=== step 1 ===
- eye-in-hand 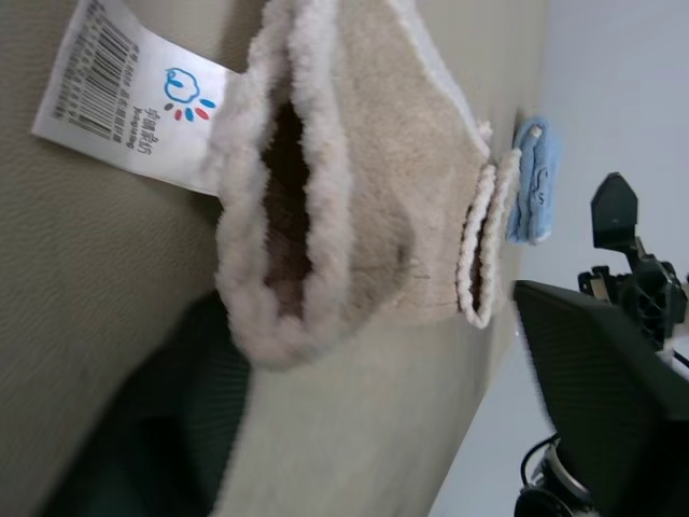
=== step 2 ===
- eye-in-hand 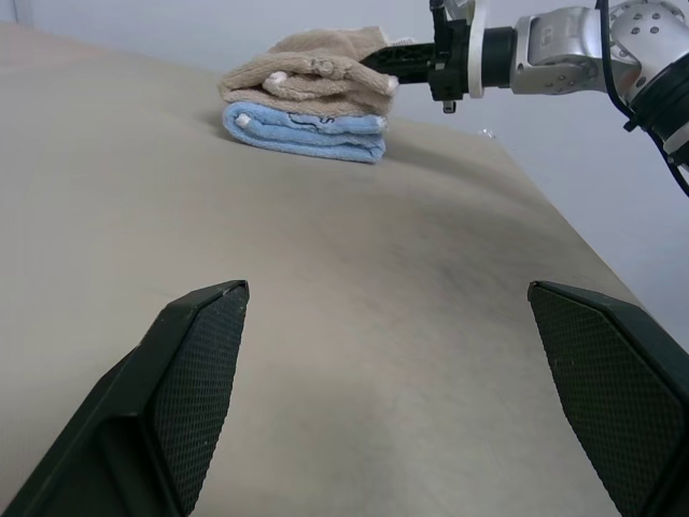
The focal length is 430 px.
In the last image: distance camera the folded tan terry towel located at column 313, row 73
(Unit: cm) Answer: around 36.4cm
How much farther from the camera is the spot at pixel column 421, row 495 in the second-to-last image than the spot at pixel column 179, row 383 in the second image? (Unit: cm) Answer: 21.3cm
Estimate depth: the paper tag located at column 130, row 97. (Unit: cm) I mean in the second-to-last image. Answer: around 7.4cm
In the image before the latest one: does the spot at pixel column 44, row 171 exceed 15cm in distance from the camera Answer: no
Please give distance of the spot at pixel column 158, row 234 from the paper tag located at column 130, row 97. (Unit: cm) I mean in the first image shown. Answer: around 2.5cm
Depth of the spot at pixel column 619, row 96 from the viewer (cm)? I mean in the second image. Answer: around 32.4cm
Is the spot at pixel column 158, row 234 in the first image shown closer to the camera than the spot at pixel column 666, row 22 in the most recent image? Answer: yes
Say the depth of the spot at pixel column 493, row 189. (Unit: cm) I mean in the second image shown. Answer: around 41.3cm
